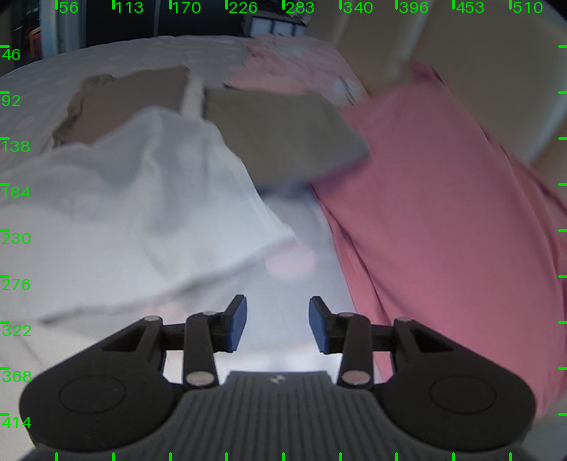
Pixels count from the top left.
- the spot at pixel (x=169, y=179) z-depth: 32.8 cm
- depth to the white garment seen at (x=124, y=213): 33.4 cm
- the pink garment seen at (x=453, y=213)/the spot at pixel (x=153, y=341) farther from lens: The pink garment seen at (x=453, y=213)
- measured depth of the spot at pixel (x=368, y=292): 32.8 cm
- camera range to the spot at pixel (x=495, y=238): 24.2 cm
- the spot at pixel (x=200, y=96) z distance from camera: 40.7 cm
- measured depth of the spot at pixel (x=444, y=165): 31.5 cm
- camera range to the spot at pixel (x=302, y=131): 40.7 cm
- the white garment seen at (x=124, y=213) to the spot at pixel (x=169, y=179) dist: 8.8 cm
